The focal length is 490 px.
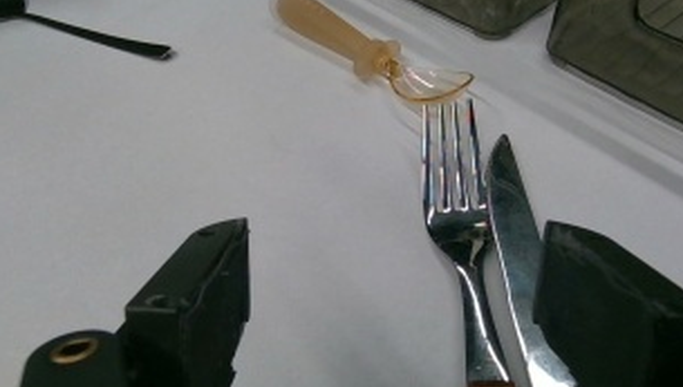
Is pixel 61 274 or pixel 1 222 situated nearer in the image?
pixel 61 274

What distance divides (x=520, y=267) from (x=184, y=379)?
12.0 centimetres

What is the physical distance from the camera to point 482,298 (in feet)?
0.496

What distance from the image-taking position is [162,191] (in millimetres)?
204

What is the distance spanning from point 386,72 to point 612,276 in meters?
0.171

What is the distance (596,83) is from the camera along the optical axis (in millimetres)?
212

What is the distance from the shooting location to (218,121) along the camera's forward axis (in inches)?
8.95

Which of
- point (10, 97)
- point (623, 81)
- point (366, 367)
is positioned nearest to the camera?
point (366, 367)

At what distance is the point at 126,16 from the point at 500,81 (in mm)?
226

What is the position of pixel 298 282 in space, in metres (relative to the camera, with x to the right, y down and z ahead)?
(-0.015, 0.031, 0.168)

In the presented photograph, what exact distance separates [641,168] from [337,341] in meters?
0.129

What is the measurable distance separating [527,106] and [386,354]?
124mm

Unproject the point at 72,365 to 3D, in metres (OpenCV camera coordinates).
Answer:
(-0.035, 0.023, 0.063)

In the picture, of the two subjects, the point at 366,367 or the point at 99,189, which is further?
the point at 99,189

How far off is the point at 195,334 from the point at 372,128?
15.4 centimetres

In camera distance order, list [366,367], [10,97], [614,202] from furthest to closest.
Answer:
[10,97]
[614,202]
[366,367]

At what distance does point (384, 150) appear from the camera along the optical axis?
20.2 cm

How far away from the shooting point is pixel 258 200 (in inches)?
7.62

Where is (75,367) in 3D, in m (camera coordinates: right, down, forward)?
(-0.035, 0.023, 0.062)

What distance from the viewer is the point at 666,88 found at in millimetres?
186

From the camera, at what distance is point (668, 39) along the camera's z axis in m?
0.175

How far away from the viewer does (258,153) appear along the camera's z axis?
0.211 metres

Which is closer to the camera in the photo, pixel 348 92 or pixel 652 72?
pixel 652 72
